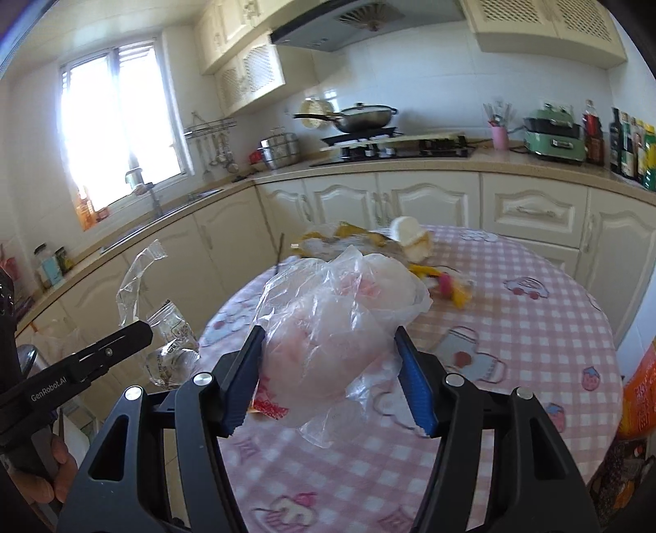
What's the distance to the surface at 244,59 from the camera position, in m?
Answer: It's about 1.271 meters away.
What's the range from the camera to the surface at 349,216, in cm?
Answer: The camera is 114.5 centimeters from the surface at 349,216.
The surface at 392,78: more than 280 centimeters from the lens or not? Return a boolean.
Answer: False
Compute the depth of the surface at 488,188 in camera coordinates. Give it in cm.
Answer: Depth: 69.1 centimeters.
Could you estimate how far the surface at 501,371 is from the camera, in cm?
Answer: 18.7 centimeters, roughly.
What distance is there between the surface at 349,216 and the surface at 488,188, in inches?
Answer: Somewhere around 24.8 inches.
